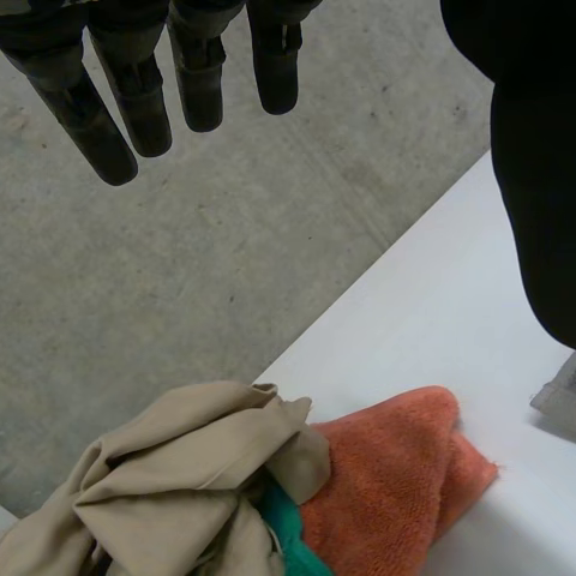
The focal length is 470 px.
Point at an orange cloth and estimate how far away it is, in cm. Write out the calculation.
Position in the image: (387, 469)
Endpoints: (302, 522), (484, 457)
Span in the image = √((484 - 302)² + (522 - 457)²) = 193 px
Actual span ≈ 11.2 cm
Distance from the camera = focal length × actual span / span in the image = 470 × 11.2 / 193 = 27.3 cm
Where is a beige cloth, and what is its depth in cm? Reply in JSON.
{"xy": [184, 481], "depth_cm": 26.1}
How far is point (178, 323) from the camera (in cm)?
58.7
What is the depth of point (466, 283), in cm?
43.4
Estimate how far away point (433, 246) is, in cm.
55.2
